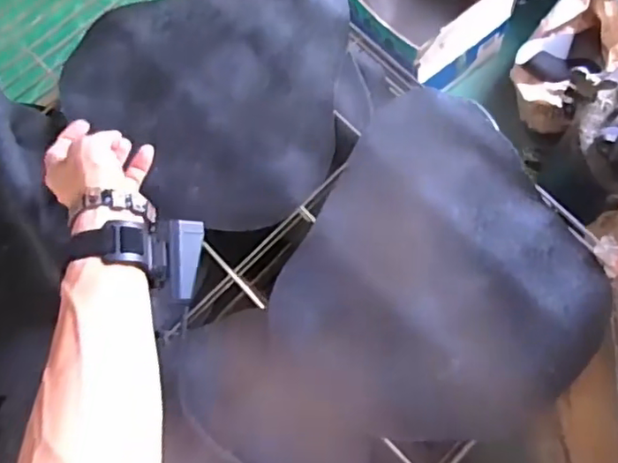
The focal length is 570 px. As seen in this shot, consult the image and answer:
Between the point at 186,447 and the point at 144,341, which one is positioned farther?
the point at 186,447

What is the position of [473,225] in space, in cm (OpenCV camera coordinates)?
(17.4, -0.7, 58.4)

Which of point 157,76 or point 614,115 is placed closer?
point 157,76

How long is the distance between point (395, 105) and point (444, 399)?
0.319 meters

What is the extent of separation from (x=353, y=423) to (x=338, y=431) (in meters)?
0.016

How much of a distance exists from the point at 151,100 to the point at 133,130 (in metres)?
0.043

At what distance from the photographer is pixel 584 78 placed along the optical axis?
1.040 m

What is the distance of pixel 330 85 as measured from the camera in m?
0.641

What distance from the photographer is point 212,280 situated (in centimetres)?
64.7

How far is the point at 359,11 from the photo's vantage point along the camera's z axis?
129.5cm

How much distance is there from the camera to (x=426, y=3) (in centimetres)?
145.8

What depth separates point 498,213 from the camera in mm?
581

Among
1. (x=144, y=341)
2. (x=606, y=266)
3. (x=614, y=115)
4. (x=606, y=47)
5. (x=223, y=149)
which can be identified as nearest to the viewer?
(x=144, y=341)

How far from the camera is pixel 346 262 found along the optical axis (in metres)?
0.605

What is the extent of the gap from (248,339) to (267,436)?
0.308 ft

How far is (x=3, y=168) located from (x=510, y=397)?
0.591 metres

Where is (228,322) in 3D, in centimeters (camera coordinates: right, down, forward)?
(-7.8, 8.9, 59.6)

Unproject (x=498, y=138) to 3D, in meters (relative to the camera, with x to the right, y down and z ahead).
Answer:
(0.207, -0.102, 0.594)

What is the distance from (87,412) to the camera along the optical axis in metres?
0.389

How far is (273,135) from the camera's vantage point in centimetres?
63.9

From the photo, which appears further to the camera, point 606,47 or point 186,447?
point 606,47

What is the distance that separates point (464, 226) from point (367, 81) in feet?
0.717

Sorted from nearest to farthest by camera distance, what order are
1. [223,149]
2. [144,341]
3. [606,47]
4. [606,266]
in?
[144,341] < [606,266] < [223,149] < [606,47]
